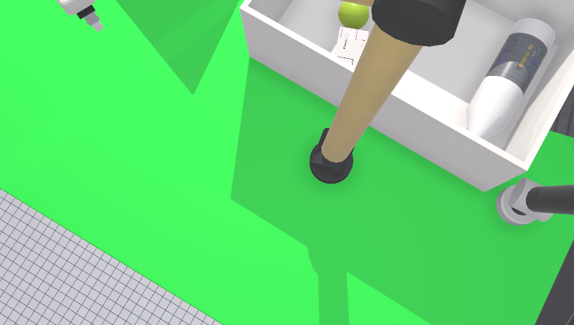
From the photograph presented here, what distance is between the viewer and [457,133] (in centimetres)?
95.8

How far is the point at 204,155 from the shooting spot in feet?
3.858

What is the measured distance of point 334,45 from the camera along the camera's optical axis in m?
1.224

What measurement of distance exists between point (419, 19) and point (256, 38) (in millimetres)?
708

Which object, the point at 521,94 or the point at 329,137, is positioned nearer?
the point at 329,137

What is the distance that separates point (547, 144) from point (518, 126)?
0.092 metres

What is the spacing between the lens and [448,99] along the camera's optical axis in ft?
3.906

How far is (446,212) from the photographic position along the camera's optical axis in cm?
113.8

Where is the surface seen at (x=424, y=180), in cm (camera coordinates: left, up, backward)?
(-29.6, -3.9, -115.4)

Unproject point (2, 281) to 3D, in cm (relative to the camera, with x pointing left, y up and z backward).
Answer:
(92.8, -38.7, -174.3)

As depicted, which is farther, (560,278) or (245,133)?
(560,278)

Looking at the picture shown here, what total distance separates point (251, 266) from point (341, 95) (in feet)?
1.328

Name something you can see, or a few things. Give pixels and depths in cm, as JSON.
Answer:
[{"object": "bottle", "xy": [509, 77], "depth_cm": 110.7}]

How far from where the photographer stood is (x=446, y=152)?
1067 millimetres

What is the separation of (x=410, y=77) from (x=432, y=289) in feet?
1.525

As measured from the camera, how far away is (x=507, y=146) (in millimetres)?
1129

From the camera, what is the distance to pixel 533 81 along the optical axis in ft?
3.924
